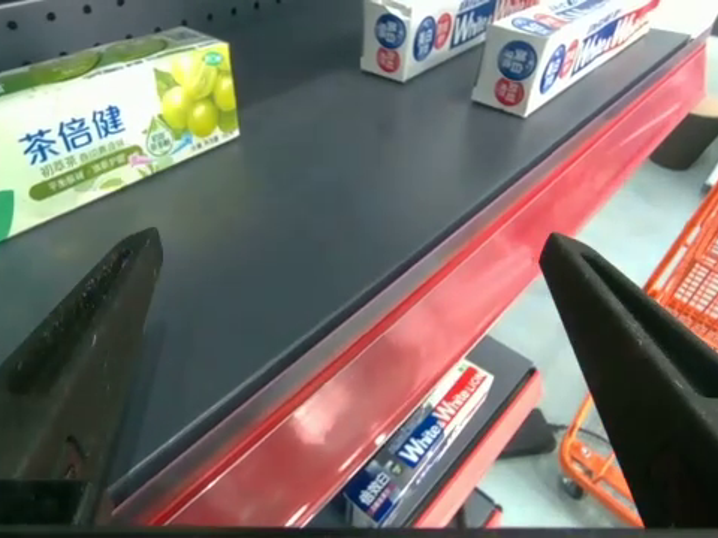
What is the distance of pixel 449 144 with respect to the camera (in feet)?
0.90

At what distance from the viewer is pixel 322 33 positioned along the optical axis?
39.9cm

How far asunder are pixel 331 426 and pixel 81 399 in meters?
0.10

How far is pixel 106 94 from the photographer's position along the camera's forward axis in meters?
0.20

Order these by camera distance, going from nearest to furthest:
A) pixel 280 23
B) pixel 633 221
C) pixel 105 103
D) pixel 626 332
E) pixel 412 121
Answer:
pixel 626 332, pixel 105 103, pixel 412 121, pixel 280 23, pixel 633 221

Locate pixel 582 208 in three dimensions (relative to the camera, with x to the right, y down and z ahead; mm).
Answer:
(129, -35, 298)

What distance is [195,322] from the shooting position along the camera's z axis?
0.17 meters

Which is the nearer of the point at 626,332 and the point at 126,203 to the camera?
the point at 626,332

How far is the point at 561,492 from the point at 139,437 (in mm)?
1051

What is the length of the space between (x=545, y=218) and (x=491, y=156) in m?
0.04

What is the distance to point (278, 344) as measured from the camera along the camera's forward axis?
16.7 cm

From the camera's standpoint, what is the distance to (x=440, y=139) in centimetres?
27.8

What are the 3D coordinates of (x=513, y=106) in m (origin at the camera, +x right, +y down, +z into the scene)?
(0.090, -0.095, 0.298)

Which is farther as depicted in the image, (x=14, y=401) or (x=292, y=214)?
(x=292, y=214)

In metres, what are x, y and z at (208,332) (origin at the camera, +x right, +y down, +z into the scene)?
(-0.053, 0.022, 0.168)

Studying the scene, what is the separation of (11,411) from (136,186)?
0.18 metres

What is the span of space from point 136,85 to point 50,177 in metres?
0.06

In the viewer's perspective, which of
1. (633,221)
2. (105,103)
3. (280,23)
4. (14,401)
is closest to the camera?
(14,401)

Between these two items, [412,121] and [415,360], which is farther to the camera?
[412,121]

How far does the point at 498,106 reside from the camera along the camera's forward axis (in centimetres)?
30.4

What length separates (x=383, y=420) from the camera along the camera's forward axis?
0.649ft

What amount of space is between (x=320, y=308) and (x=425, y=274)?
4.8 centimetres

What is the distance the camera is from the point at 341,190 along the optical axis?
237 mm
